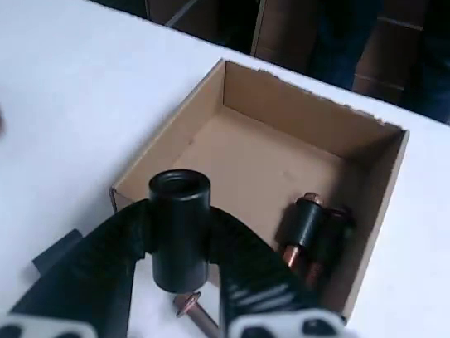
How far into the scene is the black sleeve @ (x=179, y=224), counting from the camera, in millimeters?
Close to 124 millimeters.
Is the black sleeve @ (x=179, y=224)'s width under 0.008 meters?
no
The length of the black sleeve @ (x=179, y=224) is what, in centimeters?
It comes to about 4.6 centimeters.
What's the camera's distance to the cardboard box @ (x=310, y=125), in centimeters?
Its depth is about 31.8 centimeters.
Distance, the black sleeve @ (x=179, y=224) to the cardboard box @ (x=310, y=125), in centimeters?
22.6 centimeters
